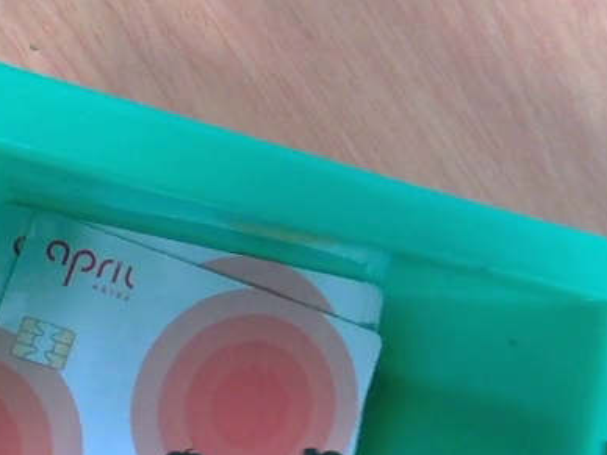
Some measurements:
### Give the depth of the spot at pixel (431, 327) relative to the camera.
14 cm

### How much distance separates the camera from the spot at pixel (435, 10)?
18 cm

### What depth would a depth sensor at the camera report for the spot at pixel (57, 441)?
12 cm

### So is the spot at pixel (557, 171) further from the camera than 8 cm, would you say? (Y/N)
Y

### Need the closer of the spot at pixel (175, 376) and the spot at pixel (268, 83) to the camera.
The spot at pixel (175, 376)

